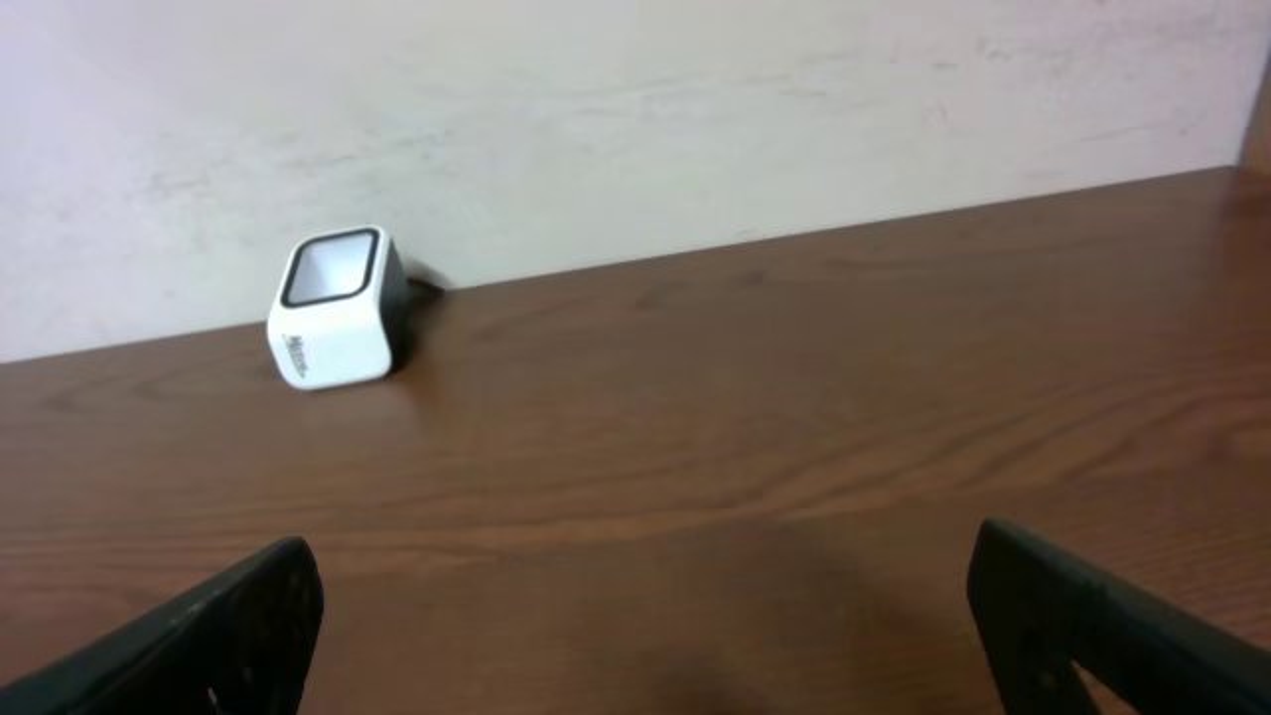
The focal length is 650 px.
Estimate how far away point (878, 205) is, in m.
0.578
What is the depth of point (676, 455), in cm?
36.7
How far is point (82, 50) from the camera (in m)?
0.509
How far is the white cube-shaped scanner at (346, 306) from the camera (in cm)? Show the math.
Physical size ≈ 11.2 cm
Edges: (268, 321), (409, 295)
Size in the image = sqrt((409 - 268)^2 + (321 - 295)^2) = 143 px
Distance from the camera = focal length * physical size / size in the image = 650 * 11.2 / 143 = 50.9 cm
